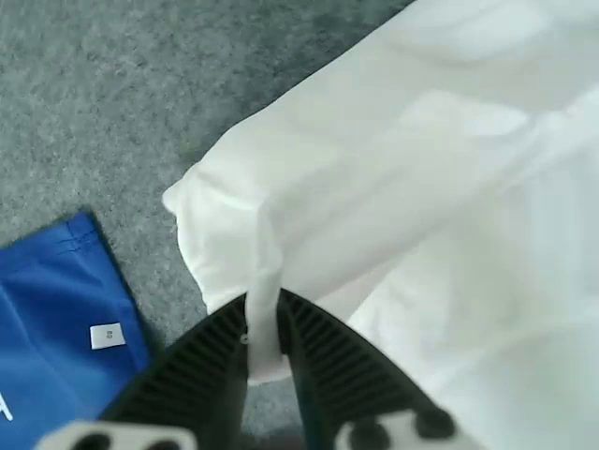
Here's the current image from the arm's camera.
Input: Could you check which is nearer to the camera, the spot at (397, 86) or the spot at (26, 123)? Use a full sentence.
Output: The spot at (397, 86) and the spot at (26, 123) differ in depth, and the closer of them is the spot at (397, 86).
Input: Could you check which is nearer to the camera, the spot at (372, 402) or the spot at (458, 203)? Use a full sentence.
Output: The spot at (372, 402) and the spot at (458, 203) differ in depth, and the closer of them is the spot at (372, 402).
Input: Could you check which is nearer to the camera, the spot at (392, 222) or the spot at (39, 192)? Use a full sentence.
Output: The spot at (392, 222) and the spot at (39, 192) differ in depth, and the closer of them is the spot at (392, 222).
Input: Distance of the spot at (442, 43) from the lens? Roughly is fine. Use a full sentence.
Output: From the viewpoint of this photo, the spot at (442, 43) is 19 cm away.
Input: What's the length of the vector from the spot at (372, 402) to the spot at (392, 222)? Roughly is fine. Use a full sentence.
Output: The estimated distance from the spot at (392, 222) to the spot at (372, 402) is 13 cm.
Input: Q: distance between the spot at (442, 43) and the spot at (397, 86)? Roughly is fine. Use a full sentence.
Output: The distance from the spot at (442, 43) to the spot at (397, 86) is 3 cm.
